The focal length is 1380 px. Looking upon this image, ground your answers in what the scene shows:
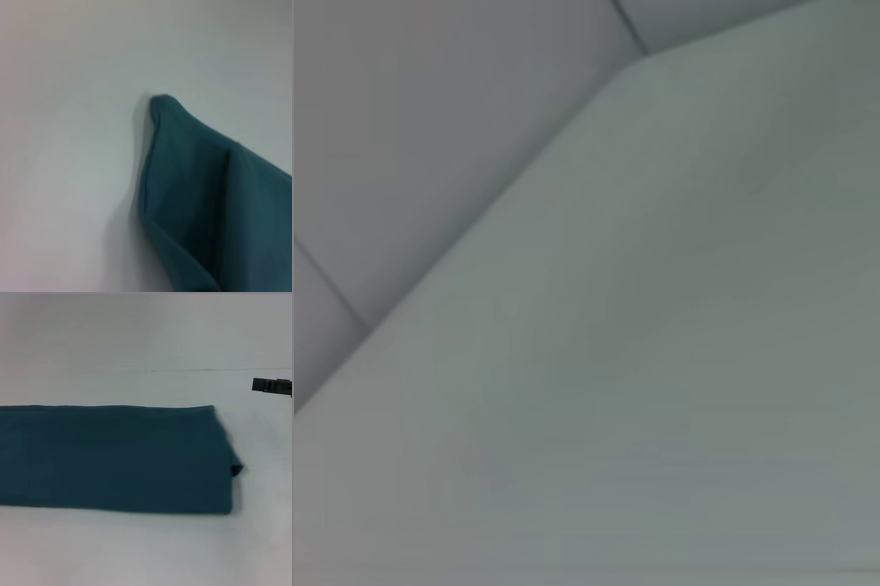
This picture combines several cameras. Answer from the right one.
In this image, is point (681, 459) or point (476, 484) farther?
point (476, 484)

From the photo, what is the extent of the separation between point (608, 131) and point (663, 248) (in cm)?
27.5

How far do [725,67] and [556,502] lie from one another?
50.4cm

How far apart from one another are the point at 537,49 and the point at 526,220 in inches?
8.08

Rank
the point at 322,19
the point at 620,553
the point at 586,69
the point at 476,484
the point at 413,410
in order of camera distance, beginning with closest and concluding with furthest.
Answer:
1. the point at 620,553
2. the point at 476,484
3. the point at 413,410
4. the point at 322,19
5. the point at 586,69

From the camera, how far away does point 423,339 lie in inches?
37.18

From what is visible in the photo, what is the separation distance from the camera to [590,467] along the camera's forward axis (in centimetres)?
66.8

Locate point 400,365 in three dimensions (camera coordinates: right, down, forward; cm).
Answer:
(-12.3, 4.8, 93.3)

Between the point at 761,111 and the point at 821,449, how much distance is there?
0.421 m

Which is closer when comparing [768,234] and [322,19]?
[768,234]

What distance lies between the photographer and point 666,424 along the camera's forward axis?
661mm

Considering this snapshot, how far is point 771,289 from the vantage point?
71.5cm

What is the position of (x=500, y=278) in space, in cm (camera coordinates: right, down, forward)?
(-5.9, -1.0, 96.2)

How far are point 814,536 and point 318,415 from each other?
0.496 m

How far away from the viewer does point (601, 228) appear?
3.060ft

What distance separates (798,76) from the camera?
959 mm

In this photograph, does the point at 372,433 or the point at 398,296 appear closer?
the point at 372,433

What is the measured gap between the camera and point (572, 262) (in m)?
0.911

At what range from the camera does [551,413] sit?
0.741 metres

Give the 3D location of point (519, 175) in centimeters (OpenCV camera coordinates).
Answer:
(-5.5, -9.7, 115.0)

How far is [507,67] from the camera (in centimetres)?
114.7

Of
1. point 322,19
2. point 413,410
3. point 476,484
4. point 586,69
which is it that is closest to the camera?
point 476,484

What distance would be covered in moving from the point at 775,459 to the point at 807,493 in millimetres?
36
